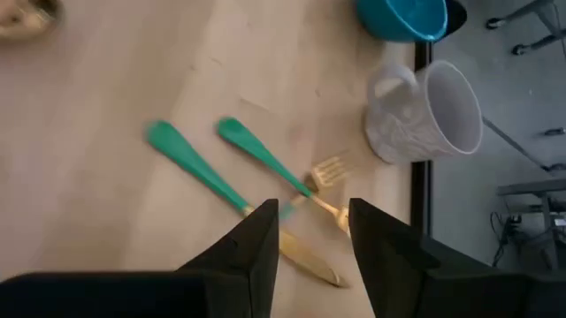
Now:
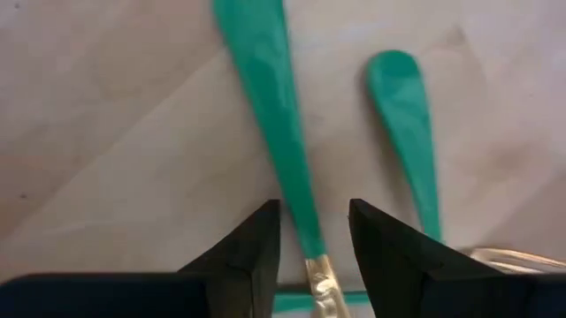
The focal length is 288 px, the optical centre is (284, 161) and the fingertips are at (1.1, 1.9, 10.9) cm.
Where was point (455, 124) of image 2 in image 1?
[265, 131]
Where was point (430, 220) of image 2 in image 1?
[284, 173]
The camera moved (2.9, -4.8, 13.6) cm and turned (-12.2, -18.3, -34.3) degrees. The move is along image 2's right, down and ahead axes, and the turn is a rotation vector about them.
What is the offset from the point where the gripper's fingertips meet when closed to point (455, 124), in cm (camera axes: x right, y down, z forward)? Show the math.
In image 1: (265, 131)
Lens distortion: small
Corrected for the turn = (265, 131) rotated by (12.2, 18.3, 34.3) degrees = (396, 90)
Shift in x = 396 - 455 = -59 px
Pixels from centre = 396 - 284 = 112 px
Depth = (focal length * move right - pixels from centre * move ahead) / shift = (288 * 2.9 - 112 * 13.6) / (-59) = (835.2 - 1523.2) / (-59) = -688 / (-59) = 11.7 cm
Right of the camera = (x - centre x) * depth / focal length = (455 - 284) * 11.7 / 288 = 6.9 cm
Down from the camera = (y - centre y) * depth / focal length = (124 - 161) * 11.7 / 288 = -1.5 cm
From the fingertips = (right, down, depth) - fingertips = (6.9, -1.5, 11.7) - (1.1, 1.9, 10.9) = (5.8, -3.4, 0.8) cm
Between the fingers? no
